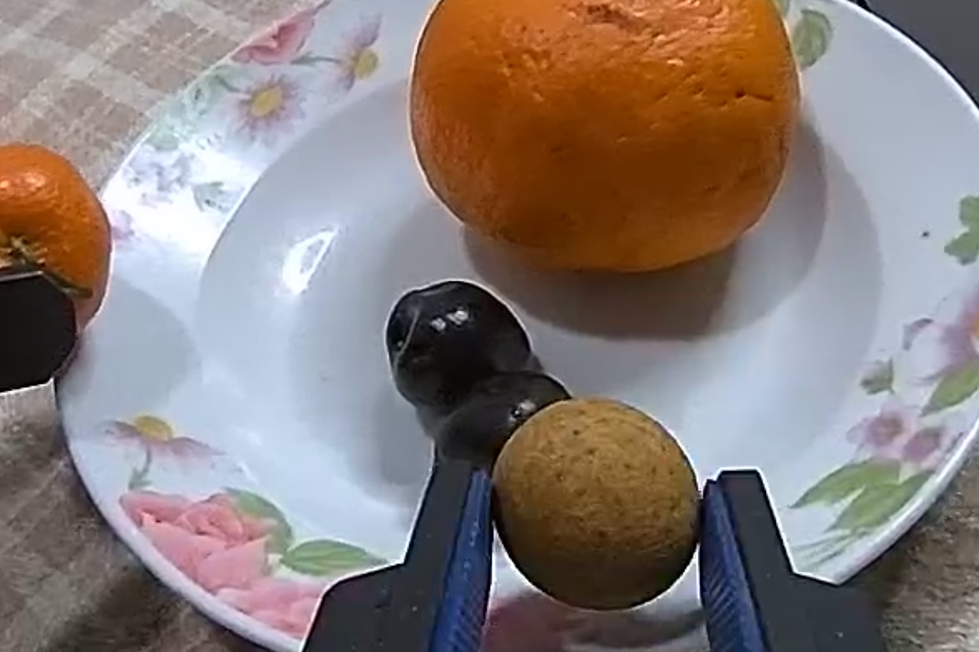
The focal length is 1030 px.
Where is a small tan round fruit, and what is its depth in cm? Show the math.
Position in the image: (590, 483)
Opposite edges: (596, 400), (596, 609)
Size in pixels = 609 - 400 = 209 px
Physical size: about 2.5 cm
Distance from the camera = focal length * physical size / size in pixels = 1030 * 2.5 / 209 = 12.3 cm
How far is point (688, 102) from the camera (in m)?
0.168
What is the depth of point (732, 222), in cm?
18.2
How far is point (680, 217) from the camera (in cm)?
17.5
